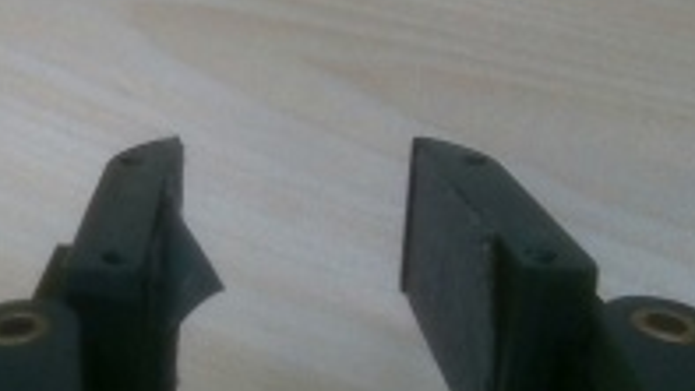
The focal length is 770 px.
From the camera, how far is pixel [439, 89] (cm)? ~16.1 cm
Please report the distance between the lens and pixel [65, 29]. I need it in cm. ~16.5 cm
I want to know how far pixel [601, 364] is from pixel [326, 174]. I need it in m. ~0.088 m
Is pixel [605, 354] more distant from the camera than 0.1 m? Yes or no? no
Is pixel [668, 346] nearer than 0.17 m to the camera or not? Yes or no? yes
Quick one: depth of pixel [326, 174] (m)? ~0.155 m
